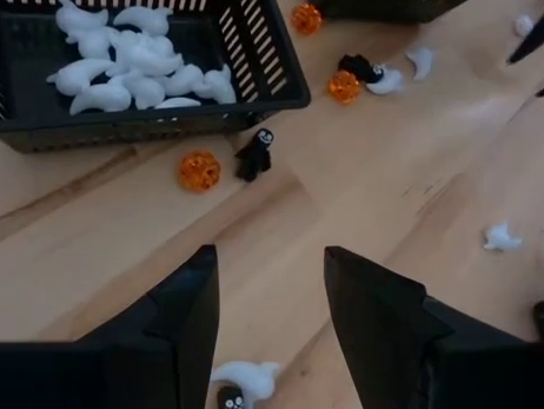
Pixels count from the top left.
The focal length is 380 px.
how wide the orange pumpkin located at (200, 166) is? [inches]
Something like 0.9 in.
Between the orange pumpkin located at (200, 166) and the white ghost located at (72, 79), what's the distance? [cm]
Approximately 8.0 cm.
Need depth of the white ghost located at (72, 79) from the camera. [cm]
Looks like 19.7 cm.
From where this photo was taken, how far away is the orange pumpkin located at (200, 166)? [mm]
About 215 mm.
